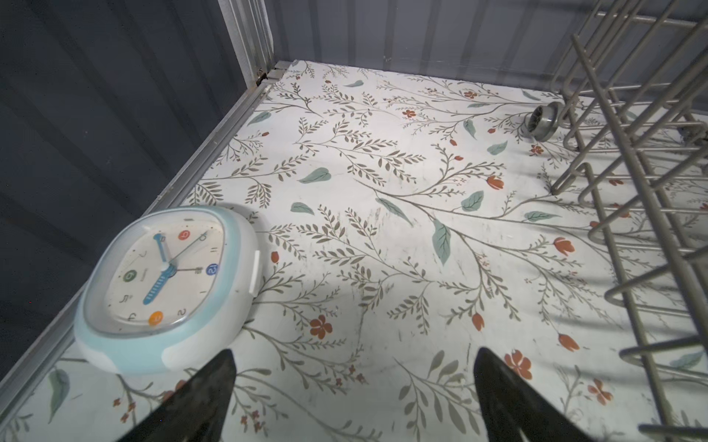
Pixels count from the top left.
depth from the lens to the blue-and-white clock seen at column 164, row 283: 0.154 m
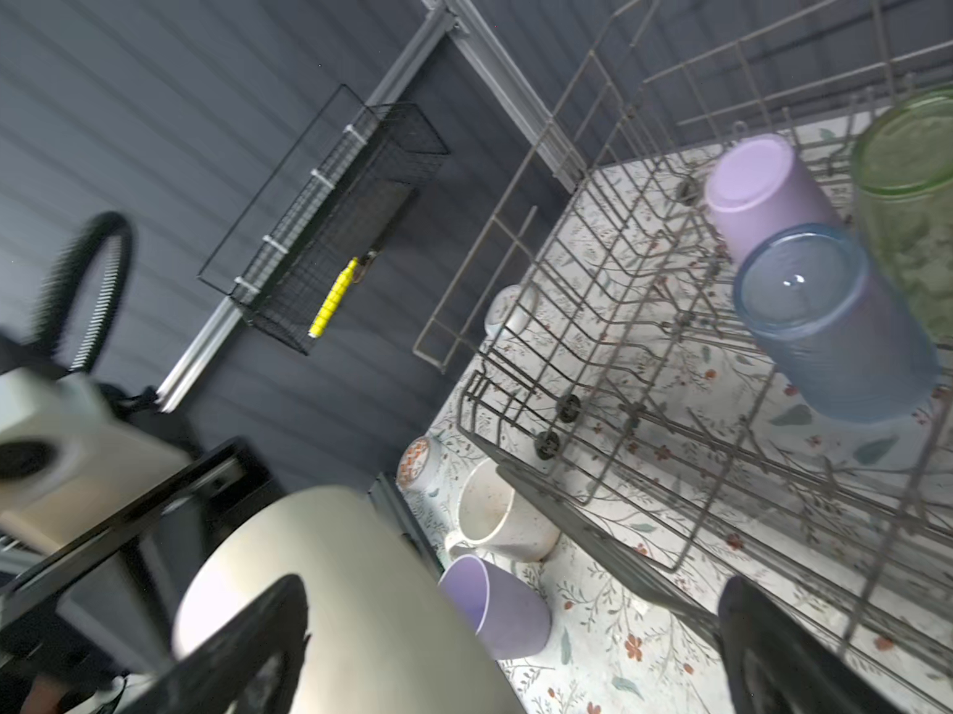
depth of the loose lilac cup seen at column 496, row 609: 0.371 m
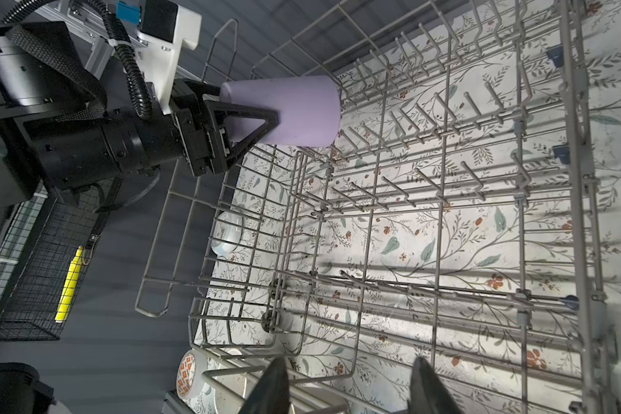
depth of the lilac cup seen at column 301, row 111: 0.362 m
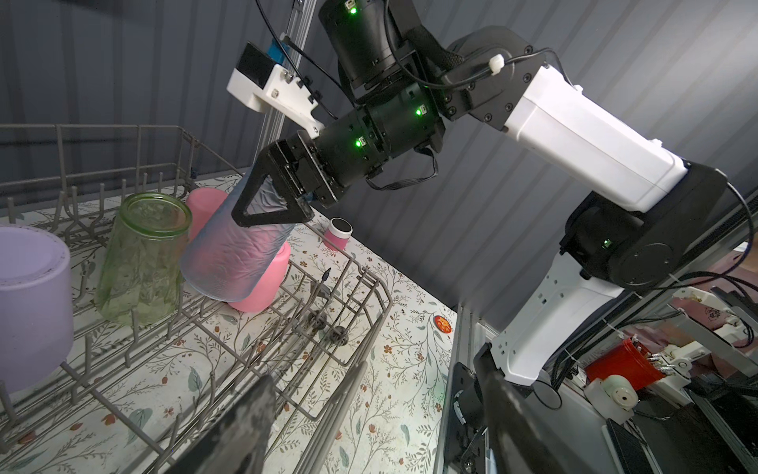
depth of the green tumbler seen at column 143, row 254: 0.272 m
